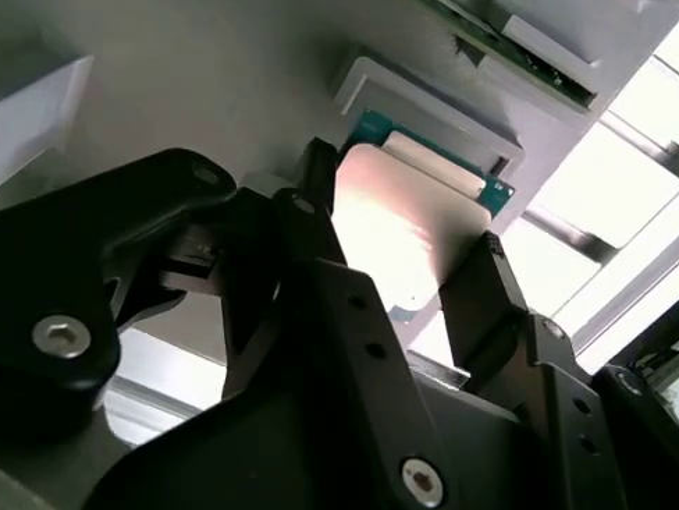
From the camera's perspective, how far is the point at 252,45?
0.158 meters

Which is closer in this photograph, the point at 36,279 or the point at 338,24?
the point at 36,279

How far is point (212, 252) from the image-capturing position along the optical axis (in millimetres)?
108

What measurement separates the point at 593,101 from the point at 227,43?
0.101 m

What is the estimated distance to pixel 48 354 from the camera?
2.47 inches

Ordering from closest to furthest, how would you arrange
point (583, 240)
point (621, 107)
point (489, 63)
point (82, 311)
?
point (82, 311) < point (489, 63) < point (621, 107) < point (583, 240)

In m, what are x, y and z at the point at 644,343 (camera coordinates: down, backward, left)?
(0.194, -1.190, -0.669)

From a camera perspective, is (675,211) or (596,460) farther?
(675,211)

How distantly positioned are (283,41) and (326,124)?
27 millimetres

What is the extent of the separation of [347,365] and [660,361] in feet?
4.157

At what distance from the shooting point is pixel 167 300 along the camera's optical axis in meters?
0.106

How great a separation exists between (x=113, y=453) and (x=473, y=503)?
46mm

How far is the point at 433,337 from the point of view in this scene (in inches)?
8.83

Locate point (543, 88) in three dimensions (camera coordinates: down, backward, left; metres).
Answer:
(-0.042, -0.137, -0.051)

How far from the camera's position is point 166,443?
0.208 feet

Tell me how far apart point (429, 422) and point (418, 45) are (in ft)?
0.386

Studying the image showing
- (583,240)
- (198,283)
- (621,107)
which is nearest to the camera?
(198,283)

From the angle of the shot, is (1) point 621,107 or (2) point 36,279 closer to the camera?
(2) point 36,279

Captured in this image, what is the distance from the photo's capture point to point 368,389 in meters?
0.072

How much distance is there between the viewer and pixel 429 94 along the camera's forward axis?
15.4 cm

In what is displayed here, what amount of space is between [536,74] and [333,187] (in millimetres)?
58

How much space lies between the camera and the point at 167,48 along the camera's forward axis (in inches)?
6.26

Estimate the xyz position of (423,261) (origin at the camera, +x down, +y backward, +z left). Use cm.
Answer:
(0.2, -15.2, -2.3)
